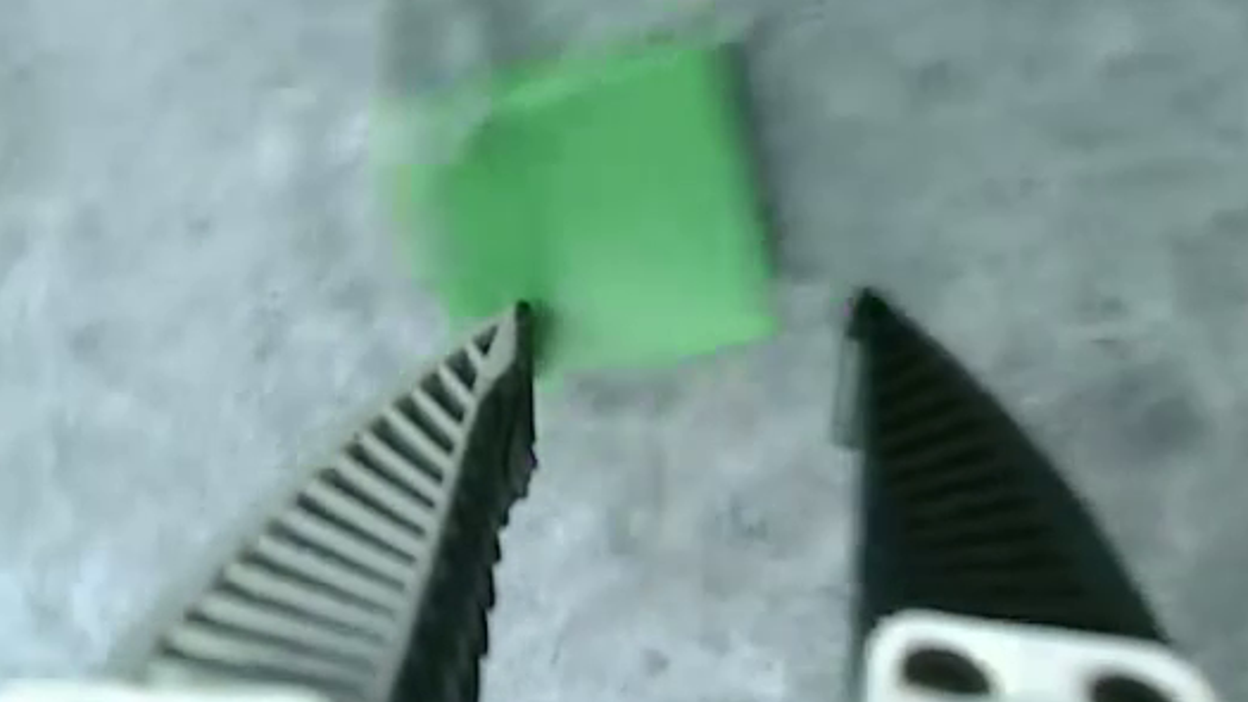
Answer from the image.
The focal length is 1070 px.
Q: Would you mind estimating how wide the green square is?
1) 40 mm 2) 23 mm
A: 1) 40 mm
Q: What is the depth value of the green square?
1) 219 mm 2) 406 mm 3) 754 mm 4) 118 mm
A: 4) 118 mm
